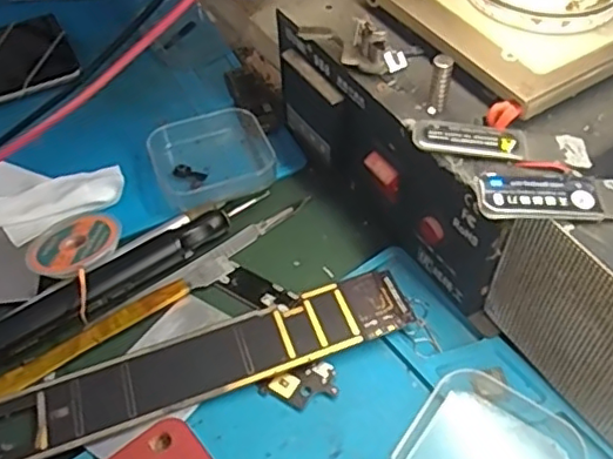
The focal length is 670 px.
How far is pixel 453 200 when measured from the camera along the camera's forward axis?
0.887 feet

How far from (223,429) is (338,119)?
14.9 cm

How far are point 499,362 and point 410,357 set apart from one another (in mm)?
39

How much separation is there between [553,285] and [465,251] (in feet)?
0.135

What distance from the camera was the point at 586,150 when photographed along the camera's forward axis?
26.4 centimetres

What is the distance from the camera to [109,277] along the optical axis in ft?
1.066

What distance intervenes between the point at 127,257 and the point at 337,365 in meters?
0.115

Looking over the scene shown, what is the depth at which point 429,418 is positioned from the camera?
0.279 m

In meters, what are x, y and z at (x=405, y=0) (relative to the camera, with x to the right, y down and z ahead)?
(0.047, -0.108, 0.308)

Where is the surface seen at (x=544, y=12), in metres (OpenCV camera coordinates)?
(0.101, -0.092, 0.273)

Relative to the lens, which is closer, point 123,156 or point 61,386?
point 61,386

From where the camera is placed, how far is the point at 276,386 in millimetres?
296

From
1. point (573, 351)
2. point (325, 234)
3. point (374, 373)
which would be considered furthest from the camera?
point (325, 234)

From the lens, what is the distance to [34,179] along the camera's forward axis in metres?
0.376

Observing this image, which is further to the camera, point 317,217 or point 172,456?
point 317,217

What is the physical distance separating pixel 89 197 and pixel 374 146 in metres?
0.157

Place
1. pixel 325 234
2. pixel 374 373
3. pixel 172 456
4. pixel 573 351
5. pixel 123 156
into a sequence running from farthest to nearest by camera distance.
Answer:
pixel 123 156 > pixel 325 234 > pixel 374 373 > pixel 573 351 > pixel 172 456

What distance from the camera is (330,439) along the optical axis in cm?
28.2

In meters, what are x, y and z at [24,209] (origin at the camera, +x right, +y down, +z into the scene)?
(-0.149, -0.011, 0.361)

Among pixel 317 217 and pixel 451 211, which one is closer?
pixel 451 211

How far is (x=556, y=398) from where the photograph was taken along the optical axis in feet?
0.933

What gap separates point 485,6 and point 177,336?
0.205 metres

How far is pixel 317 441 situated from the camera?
28.2 cm
